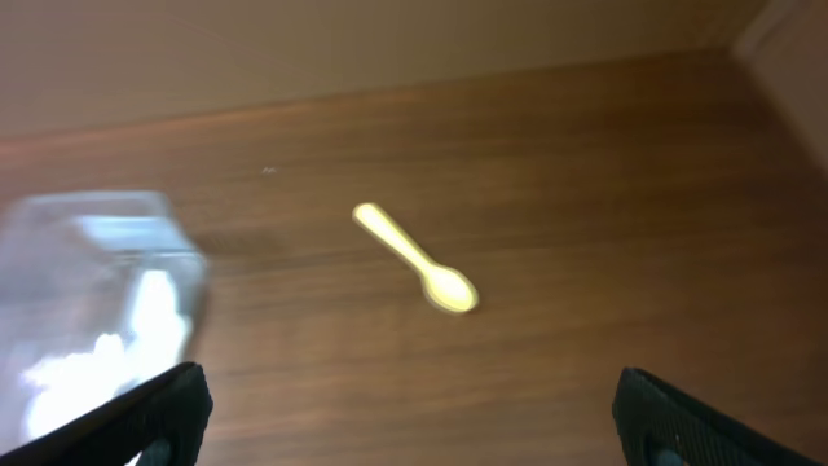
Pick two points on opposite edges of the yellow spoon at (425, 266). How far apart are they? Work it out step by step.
Actual span ≈ 15.7 cm
Edge pixels: (363, 204), (468, 309)
Span in the image = √((468 - 363)² + (309 - 204)²) = 148 px
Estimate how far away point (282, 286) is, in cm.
41.2
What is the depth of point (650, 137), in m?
0.487
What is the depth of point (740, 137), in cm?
48.5
